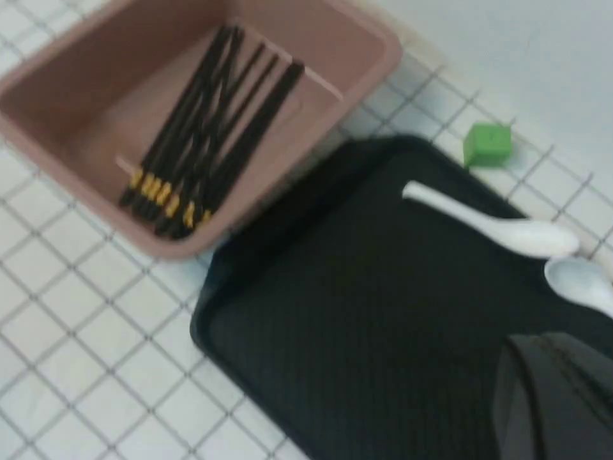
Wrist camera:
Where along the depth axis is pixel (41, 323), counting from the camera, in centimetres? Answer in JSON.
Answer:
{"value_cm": 47.7}
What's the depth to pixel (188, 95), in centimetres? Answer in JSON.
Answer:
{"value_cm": 56.5}
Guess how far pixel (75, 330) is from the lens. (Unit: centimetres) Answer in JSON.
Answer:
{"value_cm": 47.7}
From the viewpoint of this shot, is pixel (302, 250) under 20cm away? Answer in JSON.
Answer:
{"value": false}
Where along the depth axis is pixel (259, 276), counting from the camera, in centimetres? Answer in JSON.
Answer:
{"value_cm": 50.2}
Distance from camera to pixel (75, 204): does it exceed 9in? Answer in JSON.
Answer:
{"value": true}
